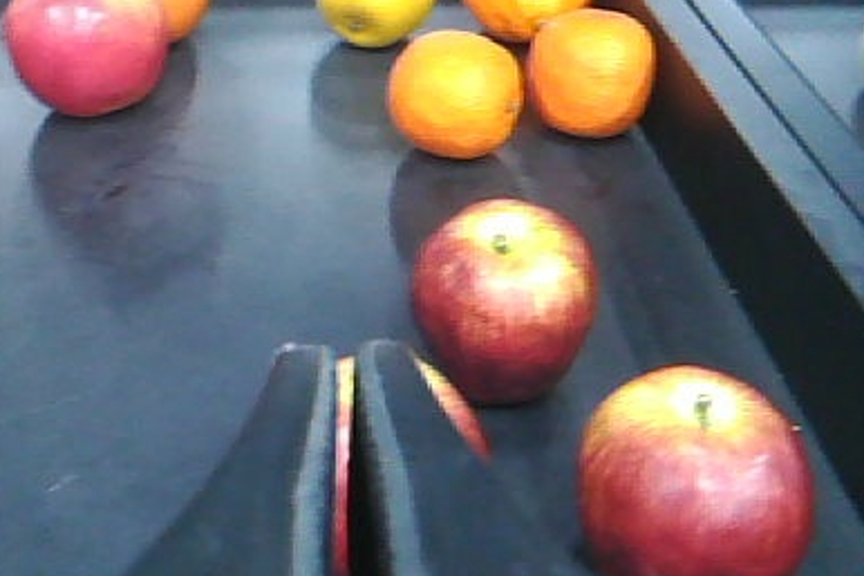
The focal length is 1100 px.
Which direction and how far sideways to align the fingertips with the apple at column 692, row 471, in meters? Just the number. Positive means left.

-0.110

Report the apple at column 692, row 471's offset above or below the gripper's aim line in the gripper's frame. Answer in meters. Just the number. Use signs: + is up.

-0.142

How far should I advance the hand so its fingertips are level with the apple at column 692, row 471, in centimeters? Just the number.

18.1

